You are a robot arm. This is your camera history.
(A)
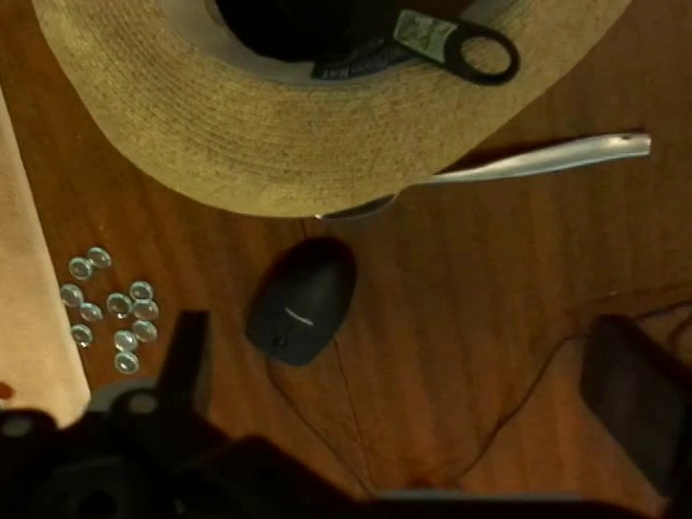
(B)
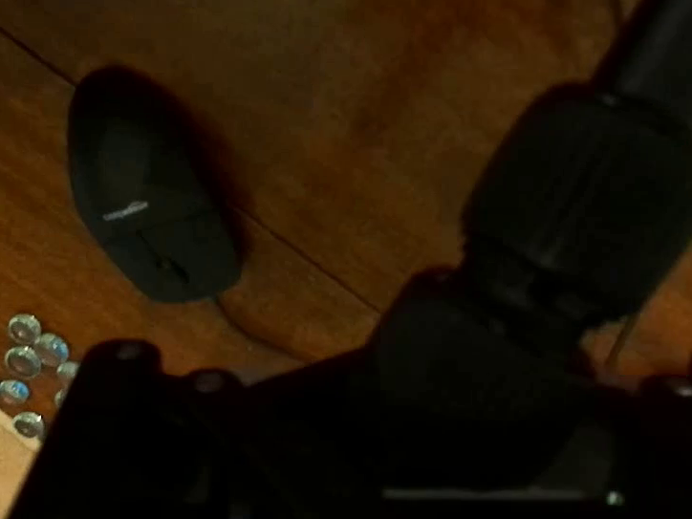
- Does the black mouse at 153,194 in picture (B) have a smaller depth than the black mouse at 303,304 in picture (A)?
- Yep.
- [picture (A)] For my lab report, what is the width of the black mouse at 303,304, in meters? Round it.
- Around 0.06 m.
